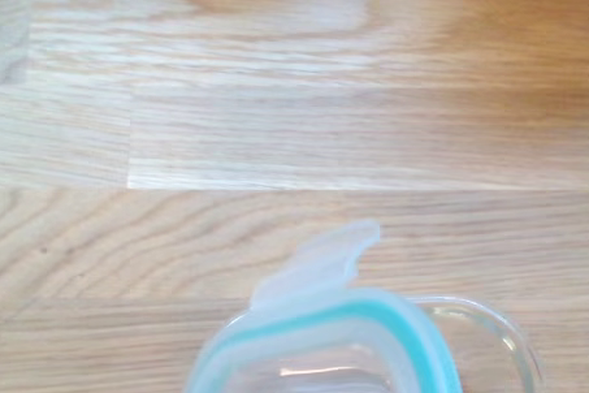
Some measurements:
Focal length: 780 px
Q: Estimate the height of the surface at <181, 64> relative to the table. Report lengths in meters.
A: about 0.000 metres
